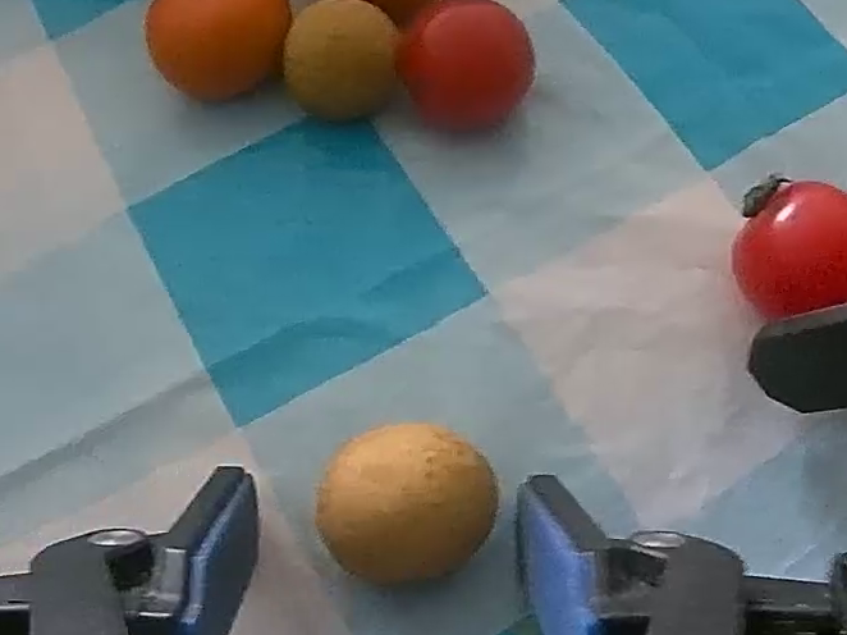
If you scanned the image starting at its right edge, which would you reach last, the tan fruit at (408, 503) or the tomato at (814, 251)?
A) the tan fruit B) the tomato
A
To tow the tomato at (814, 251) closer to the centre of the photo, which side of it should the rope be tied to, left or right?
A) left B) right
A
